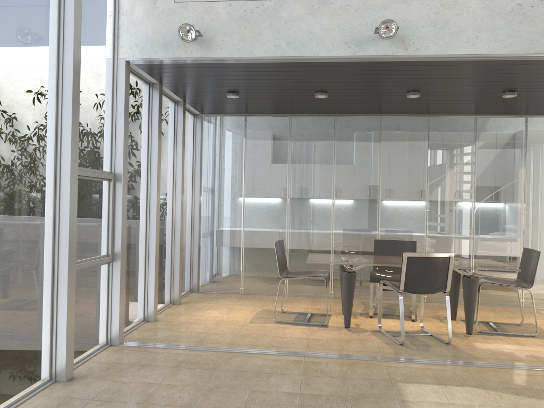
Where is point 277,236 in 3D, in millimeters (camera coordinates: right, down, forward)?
(75, 489, 7045)

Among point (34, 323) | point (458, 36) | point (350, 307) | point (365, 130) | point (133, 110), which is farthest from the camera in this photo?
point (365, 130)

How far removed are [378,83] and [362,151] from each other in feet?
6.18

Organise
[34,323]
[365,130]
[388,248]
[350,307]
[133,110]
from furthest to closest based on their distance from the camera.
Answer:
[365,130], [388,248], [350,307], [133,110], [34,323]

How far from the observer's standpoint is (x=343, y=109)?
255 inches

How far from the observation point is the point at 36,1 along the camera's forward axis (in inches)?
128

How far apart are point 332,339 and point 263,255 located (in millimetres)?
2439

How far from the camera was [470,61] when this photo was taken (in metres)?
4.27

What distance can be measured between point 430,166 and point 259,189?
250 centimetres

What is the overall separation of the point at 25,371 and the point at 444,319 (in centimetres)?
461

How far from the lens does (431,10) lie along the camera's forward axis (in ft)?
13.5

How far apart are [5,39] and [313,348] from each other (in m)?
3.52

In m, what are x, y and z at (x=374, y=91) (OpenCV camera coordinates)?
(1.19, -1.30, 5.43)

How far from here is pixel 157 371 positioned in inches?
149

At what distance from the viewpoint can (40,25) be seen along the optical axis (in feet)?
10.8

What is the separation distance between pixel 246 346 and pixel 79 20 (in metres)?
3.16

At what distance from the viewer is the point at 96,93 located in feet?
13.5

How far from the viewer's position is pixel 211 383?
3558 mm

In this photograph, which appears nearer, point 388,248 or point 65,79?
point 65,79

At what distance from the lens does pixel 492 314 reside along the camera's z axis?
612 cm

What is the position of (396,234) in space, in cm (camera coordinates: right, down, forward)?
(180, 44, 684)

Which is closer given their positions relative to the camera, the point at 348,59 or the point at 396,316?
the point at 348,59

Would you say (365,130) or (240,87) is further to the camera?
(365,130)
